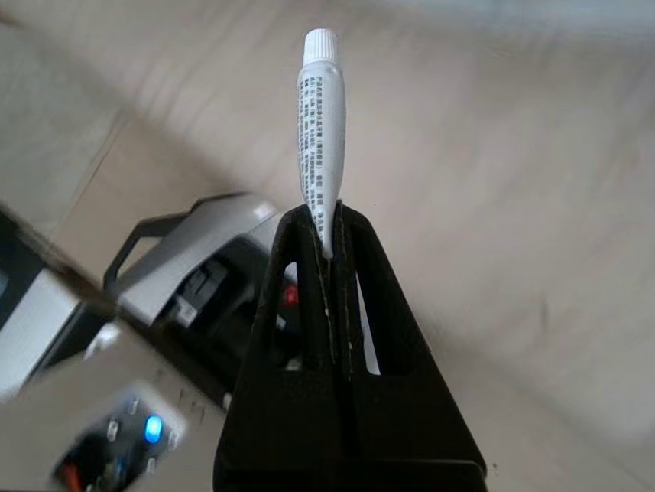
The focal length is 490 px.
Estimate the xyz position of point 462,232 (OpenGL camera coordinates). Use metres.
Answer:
(0.063, 0.006, -0.241)

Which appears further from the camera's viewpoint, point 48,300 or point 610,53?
point 48,300

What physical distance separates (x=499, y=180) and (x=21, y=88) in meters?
1.385

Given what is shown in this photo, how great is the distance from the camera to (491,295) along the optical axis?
0.802ft

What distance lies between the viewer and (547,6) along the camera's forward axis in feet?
0.728

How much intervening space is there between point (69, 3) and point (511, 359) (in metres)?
0.305

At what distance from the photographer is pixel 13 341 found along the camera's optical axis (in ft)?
1.546

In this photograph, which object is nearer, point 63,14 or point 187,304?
point 63,14

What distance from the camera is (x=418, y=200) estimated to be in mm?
242

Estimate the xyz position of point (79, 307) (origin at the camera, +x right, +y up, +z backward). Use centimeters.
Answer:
(-24.3, -6.1, -46.3)

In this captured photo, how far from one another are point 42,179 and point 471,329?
1287 mm

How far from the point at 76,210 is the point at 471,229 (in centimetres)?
119.3

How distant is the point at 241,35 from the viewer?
251 millimetres

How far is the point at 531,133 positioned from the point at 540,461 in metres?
0.969

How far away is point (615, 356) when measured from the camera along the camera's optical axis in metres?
0.238

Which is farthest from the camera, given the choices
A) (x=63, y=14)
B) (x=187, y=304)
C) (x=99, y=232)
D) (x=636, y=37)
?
(x=99, y=232)

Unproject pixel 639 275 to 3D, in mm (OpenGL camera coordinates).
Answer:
(136, -13, -230)

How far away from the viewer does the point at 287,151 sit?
25.3 centimetres

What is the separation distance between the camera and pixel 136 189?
3.762ft

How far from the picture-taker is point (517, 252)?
0.783 ft

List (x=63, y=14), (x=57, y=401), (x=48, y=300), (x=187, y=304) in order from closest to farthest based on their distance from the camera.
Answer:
1. (x=63, y=14)
2. (x=57, y=401)
3. (x=48, y=300)
4. (x=187, y=304)

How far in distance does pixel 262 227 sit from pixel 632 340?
0.646 metres

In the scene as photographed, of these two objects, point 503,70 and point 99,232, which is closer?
point 503,70
